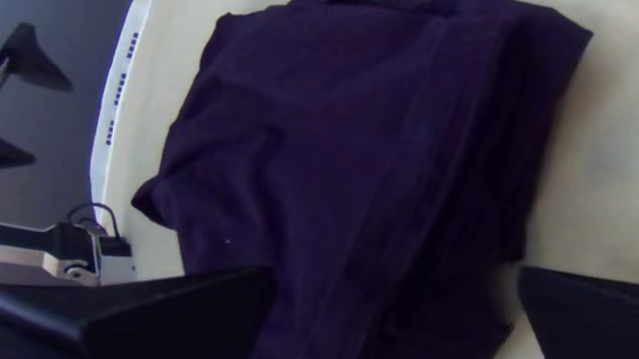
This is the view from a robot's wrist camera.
**Tell me how far into the scene the spot at pixel x=605, y=159 sits, measured from the camera. (Unit: m) Use a full sentence.**
As far as I can tell, the spot at pixel x=605, y=159 is 0.109 meters from the camera.

**From where the camera sits, does the spot at pixel x=132, y=134 lie nearer than the spot at pixel x=626, y=170?**
no

**What distance separates the spot at pixel x=152, y=55 from the camera (m)? Use a full sentence.**
The distance between the camera and the spot at pixel x=152, y=55 comes out to 0.595 meters.

**Out of the spot at pixel x=520, y=127 and the spot at pixel x=147, y=65, which is closer in? Use a full sentence.**
Checking the spot at pixel x=520, y=127 against the spot at pixel x=147, y=65, the one with less depth is the spot at pixel x=520, y=127.

**How far does the camera sit from the spot at pixel x=552, y=120 (m)? Use a full sentence.**
The spot at pixel x=552, y=120 has a depth from the camera of 0.125 meters.

